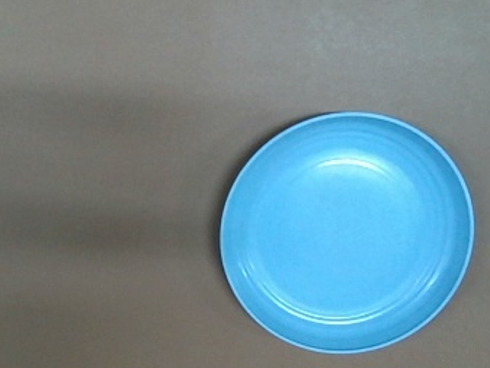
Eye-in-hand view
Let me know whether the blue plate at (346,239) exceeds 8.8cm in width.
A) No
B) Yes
B
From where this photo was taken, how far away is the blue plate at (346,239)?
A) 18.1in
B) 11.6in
A
